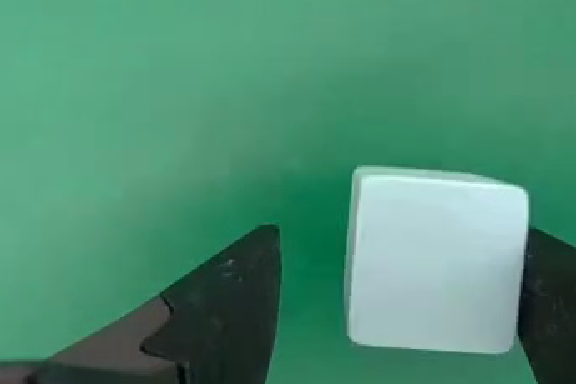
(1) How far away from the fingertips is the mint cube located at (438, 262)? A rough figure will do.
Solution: 16 millimeters
